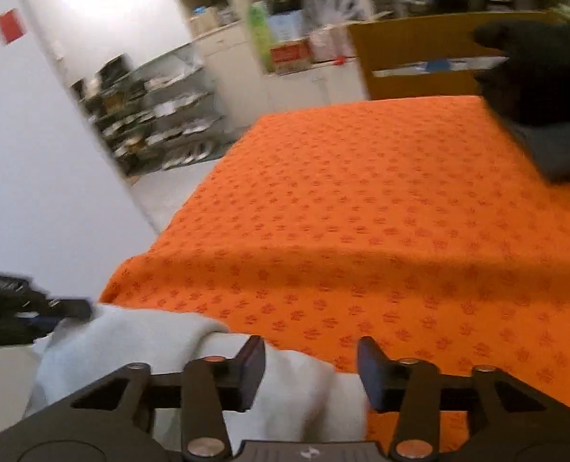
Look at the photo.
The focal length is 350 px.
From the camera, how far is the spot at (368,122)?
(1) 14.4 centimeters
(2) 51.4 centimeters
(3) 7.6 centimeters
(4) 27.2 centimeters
(2)
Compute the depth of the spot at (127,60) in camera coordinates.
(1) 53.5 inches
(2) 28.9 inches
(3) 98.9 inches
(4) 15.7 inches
(3)
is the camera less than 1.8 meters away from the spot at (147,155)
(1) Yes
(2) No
(2)
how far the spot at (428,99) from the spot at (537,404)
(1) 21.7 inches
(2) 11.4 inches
(1)
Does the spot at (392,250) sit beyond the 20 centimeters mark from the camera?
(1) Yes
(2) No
(1)
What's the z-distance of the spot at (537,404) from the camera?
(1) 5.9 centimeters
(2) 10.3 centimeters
(1)
